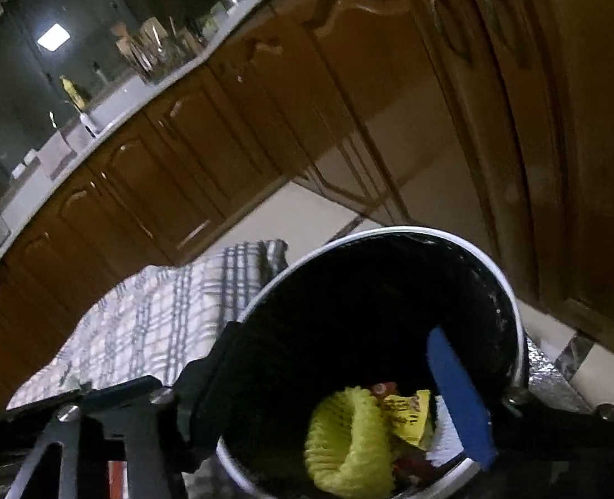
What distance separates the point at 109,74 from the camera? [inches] 65.0 inches or so.
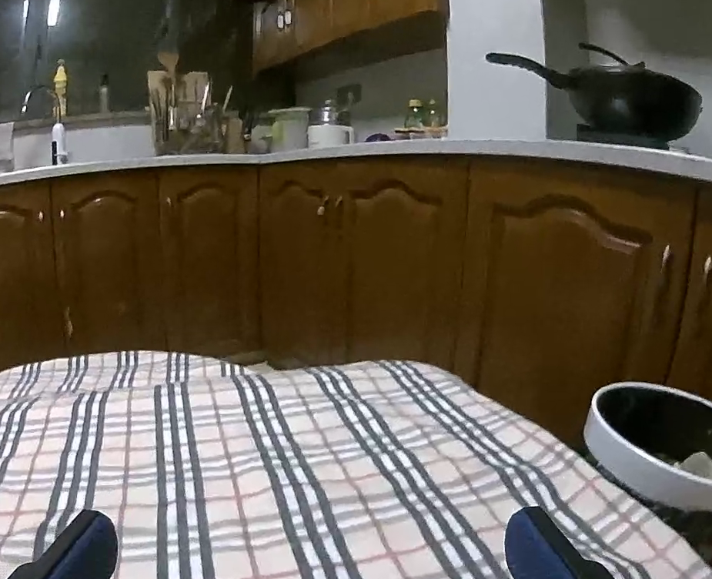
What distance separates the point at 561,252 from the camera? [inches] 30.6 inches or so.
